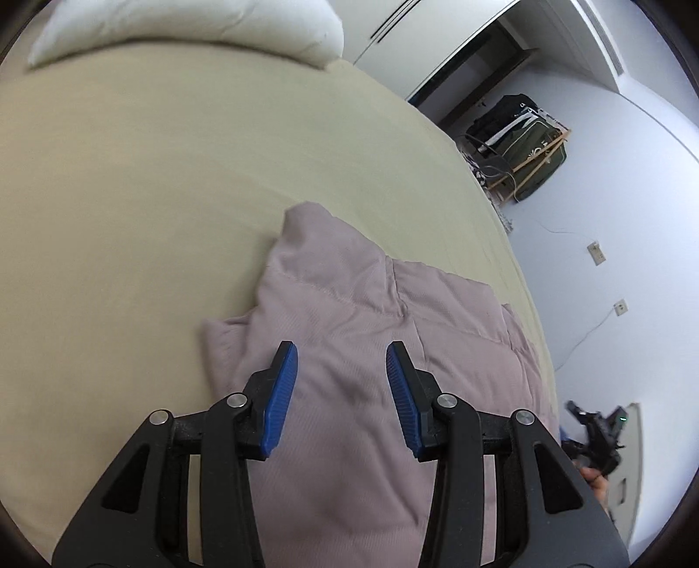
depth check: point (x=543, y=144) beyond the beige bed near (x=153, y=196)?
Yes.
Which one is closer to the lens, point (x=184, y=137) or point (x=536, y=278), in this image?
Point (x=184, y=137).
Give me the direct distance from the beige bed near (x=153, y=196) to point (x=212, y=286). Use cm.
9.3 centimetres.
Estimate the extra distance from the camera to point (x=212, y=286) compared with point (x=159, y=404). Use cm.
5.8 centimetres.
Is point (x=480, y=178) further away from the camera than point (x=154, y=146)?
Yes.
